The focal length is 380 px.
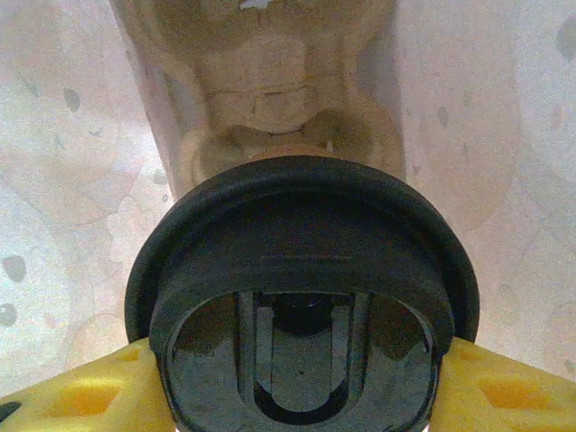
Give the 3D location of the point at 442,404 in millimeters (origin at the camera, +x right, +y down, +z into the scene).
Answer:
(31, 38, 74)

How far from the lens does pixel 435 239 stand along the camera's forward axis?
0.276ft

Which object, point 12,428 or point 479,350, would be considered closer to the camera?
point 12,428

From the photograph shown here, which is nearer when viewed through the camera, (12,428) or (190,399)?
(12,428)

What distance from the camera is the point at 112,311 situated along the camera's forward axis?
0.423ft

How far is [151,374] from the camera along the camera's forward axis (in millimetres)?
73

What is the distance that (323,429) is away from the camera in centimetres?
8.5

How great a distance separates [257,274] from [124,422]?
3.3 cm

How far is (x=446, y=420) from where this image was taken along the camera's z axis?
0.234ft

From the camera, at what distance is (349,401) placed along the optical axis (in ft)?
0.269

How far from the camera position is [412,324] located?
0.247ft

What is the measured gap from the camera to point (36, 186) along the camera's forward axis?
0.346 ft

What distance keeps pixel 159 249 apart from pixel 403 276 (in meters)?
0.051

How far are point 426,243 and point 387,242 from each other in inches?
0.57

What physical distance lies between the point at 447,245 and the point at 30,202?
109 millimetres

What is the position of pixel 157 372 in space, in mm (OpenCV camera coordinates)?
(-27, 32, 77)

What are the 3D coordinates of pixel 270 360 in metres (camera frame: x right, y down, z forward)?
(-0.004, 0.031, 0.080)

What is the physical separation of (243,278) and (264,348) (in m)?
0.020

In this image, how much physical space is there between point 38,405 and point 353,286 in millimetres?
58

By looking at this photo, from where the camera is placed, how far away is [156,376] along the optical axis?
0.250 feet
